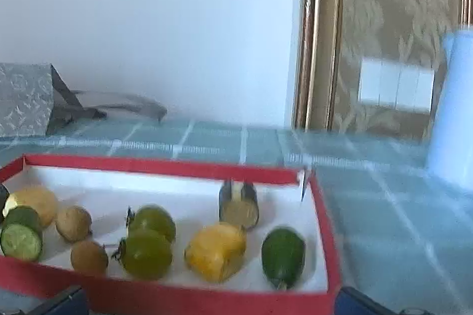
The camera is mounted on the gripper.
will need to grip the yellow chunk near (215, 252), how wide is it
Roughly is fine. ~40 mm
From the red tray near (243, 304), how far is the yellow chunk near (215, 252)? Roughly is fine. ~59 mm
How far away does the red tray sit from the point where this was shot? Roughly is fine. ~202 mm
